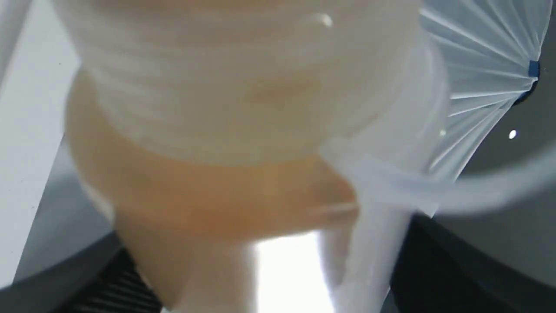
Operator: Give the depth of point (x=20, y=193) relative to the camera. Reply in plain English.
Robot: The camera sees point (x=20, y=193) at a depth of 44.8 centimetres.
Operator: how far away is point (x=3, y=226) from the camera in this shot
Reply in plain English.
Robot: Seen from the camera, point (x=3, y=226) lies at a depth of 43.5 centimetres.
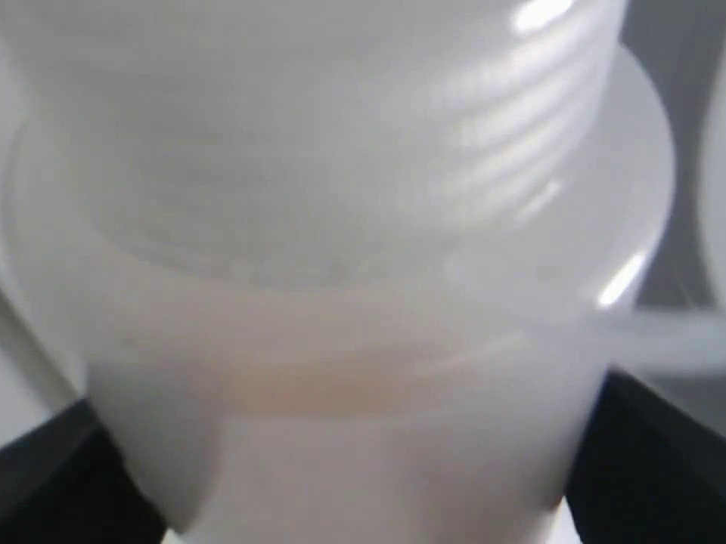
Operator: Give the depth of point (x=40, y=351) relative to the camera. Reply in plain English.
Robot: The camera sees point (x=40, y=351) at a depth of 28.2 centimetres.
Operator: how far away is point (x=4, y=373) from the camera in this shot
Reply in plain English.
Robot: Seen from the camera, point (x=4, y=373) lies at a depth of 27.0 centimetres.
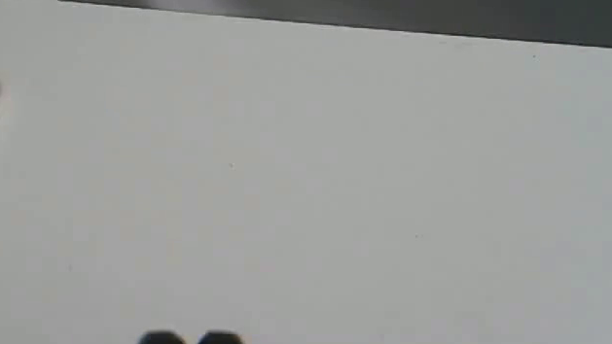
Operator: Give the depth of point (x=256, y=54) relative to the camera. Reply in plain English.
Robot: The camera sees point (x=256, y=54) at a depth of 66.6 centimetres.
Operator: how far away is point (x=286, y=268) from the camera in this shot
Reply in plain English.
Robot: Seen from the camera, point (x=286, y=268) lies at a depth of 44.3 centimetres.
